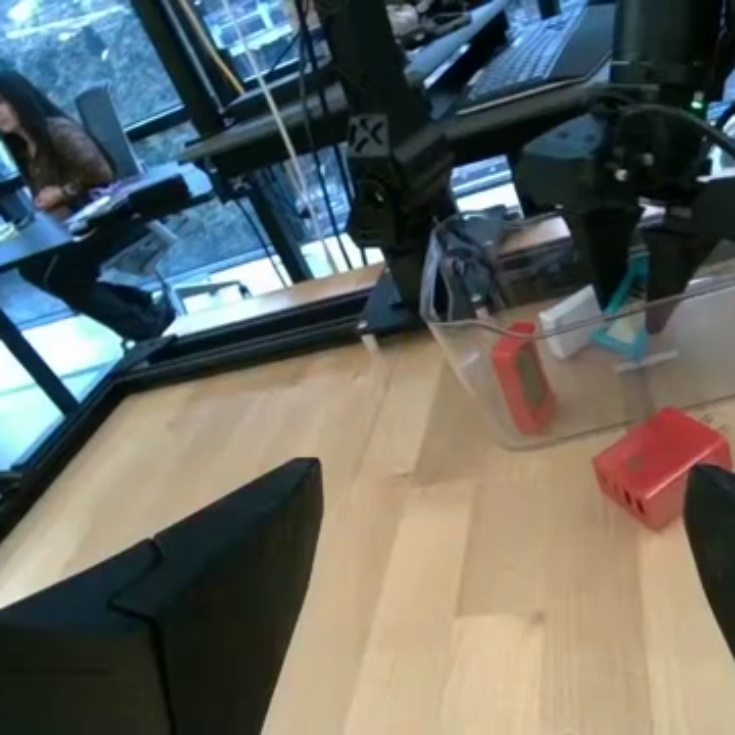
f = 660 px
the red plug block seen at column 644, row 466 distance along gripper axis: 8.2 inches
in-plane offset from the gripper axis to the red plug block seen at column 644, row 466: 3.7 inches to the right and 4.2 inches down
